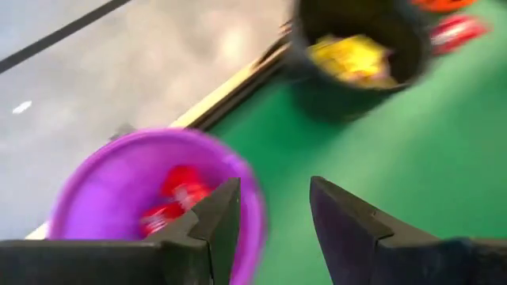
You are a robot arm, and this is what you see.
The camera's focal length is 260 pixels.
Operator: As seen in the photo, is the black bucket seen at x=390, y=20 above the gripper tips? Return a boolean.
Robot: True.
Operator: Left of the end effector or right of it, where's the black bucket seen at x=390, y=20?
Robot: Right.
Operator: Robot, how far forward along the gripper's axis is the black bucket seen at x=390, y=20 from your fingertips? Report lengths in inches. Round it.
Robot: 11 inches more.
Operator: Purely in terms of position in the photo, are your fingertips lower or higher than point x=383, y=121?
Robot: In the photo, the fingertips appear lower than point x=383, y=121.
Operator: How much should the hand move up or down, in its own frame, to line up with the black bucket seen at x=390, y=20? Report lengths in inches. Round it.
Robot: Move 4 inches up.
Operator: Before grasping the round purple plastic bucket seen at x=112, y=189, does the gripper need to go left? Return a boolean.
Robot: True
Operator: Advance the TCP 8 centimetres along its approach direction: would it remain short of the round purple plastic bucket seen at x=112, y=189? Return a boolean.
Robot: True
